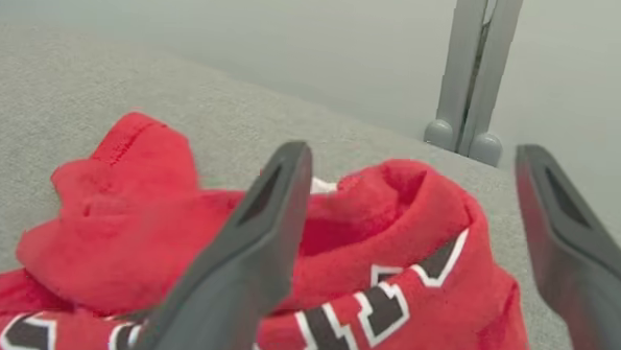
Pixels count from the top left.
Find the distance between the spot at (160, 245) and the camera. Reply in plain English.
Looks like 19.6 centimeters.
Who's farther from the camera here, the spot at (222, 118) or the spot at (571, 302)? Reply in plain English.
The spot at (222, 118) is deeper.
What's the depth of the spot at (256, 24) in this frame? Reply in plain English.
About 77.1 centimeters.
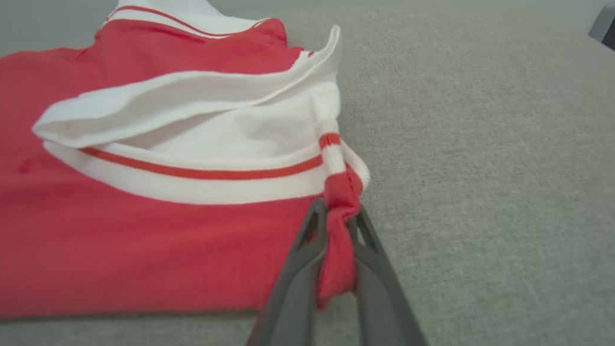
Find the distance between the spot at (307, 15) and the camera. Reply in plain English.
Looks like 29.3 centimeters.
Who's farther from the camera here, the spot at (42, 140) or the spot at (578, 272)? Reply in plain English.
The spot at (42, 140) is deeper.
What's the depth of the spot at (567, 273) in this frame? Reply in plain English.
About 10.4 centimeters.
